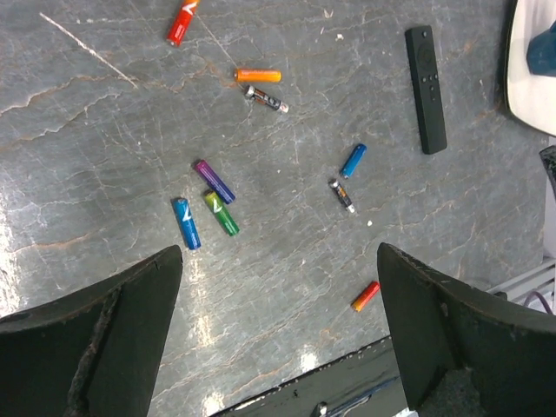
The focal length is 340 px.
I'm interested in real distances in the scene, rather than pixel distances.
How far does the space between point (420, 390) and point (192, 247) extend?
8.37 inches

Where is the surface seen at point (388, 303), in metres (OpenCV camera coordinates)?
(0.040, 0.036, 0.130)

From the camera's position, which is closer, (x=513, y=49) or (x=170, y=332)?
(x=170, y=332)

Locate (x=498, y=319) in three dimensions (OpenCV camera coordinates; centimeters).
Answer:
(4.3, 2.2, 6.8)

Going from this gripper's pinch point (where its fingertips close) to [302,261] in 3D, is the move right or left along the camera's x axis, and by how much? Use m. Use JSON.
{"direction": "right", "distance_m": 0.022}

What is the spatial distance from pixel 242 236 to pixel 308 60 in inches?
7.16

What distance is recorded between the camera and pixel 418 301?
0.103m

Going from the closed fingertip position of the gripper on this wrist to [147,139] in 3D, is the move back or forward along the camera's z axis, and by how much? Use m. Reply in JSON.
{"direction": "forward", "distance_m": 0.112}

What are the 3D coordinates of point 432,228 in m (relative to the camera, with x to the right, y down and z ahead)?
(0.201, 0.027, 0.459)

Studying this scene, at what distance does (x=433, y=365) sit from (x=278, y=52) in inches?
11.50

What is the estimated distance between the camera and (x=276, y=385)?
1.140 feet

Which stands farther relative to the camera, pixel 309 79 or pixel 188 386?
pixel 309 79

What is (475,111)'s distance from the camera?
48.7 centimetres

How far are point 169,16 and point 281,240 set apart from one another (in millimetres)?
212

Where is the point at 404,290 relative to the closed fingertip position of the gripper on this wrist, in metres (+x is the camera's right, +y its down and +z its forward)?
(0.043, 0.008, -0.035)

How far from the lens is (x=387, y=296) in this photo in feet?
0.434

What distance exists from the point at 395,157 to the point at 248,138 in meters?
0.195

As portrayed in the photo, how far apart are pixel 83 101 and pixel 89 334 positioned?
0.696ft

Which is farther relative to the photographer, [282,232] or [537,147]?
[537,147]

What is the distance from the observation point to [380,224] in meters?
0.404

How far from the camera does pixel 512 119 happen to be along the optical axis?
54.5 cm

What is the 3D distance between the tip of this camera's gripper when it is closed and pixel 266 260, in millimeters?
181

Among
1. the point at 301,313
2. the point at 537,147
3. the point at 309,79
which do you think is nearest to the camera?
the point at 309,79

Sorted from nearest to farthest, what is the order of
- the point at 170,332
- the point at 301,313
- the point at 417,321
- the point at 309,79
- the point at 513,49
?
the point at 417,321, the point at 170,332, the point at 309,79, the point at 301,313, the point at 513,49

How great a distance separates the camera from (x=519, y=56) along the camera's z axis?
0.519 meters

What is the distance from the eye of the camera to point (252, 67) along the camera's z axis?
0.300 metres

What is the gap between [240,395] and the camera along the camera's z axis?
0.326 metres
